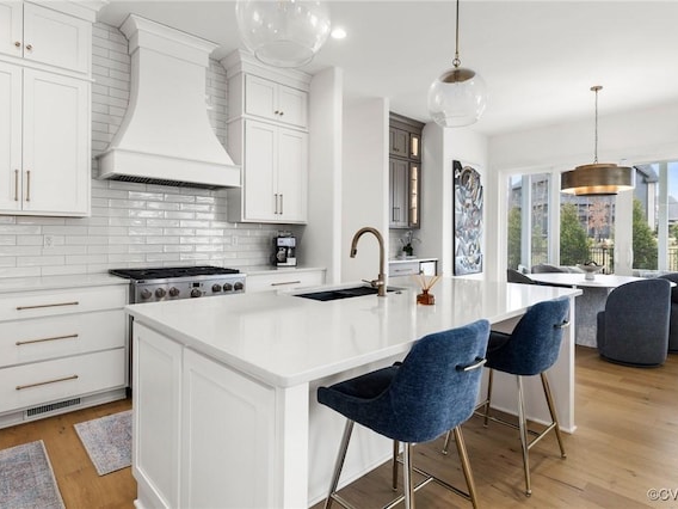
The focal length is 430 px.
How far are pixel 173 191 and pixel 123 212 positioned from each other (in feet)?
1.50

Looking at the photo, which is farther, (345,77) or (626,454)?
(345,77)

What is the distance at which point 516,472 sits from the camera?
217 centimetres

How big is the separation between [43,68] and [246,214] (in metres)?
1.78

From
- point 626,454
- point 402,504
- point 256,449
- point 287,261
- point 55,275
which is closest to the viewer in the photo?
point 256,449

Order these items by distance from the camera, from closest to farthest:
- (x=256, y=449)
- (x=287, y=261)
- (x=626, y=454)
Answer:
(x=256, y=449) → (x=626, y=454) → (x=287, y=261)

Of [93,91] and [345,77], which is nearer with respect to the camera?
[93,91]

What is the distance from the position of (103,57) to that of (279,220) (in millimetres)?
1938

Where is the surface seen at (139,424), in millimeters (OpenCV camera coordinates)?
(-851, 724, 1821)

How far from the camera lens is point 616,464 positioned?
223cm

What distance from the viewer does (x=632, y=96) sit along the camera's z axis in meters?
4.91

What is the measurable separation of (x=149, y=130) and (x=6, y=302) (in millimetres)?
1521

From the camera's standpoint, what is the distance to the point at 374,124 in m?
5.08

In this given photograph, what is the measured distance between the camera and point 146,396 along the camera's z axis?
1.76m

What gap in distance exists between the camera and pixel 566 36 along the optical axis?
350 centimetres

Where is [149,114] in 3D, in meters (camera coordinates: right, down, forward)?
(-1.46, -1.08, 3.30)

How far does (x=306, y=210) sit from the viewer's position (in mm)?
4395

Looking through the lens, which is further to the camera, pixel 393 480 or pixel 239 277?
pixel 239 277

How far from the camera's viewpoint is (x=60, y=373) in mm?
2792

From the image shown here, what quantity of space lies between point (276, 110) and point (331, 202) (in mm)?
1026

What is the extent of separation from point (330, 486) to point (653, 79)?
5.06 meters

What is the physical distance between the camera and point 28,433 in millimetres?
2588

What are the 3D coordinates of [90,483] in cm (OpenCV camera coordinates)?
(-120, 110, 207)
